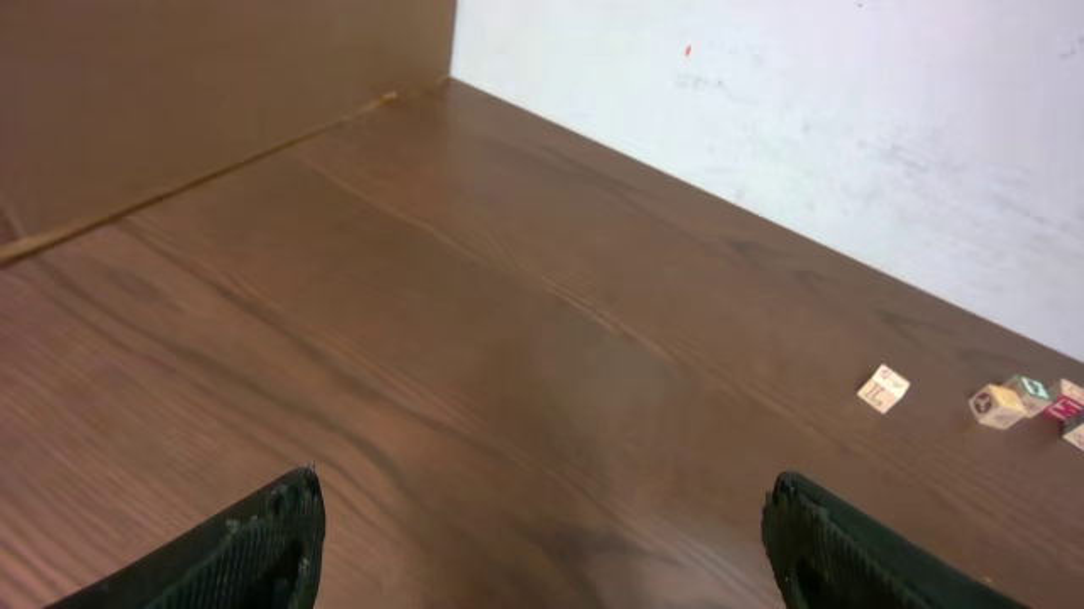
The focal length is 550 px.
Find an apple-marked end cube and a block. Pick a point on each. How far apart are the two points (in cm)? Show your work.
Apple-marked end cube: pixel (1028, 389), depth ≈ 55.9 cm
Block: pixel (995, 405), depth ≈ 54.3 cm
Offset in the image plane ≈ 5.0 cm
Depth offset = 55.9 − 54.3 = 1.6 cm
Straight-line distance = √(offset in the image plane² + depth offset²) = √(5.0² + 1.6²) = 5.2 cm
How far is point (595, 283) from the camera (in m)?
0.588
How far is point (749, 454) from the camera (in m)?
0.469
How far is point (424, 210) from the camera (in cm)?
61.9
